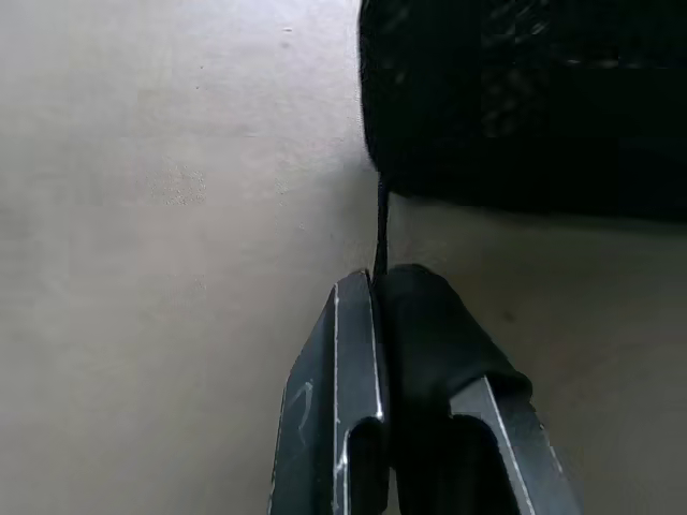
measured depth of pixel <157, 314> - 10.8 cm.
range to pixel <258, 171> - 12.6 cm.
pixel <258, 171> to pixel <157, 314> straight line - 5.0 cm.
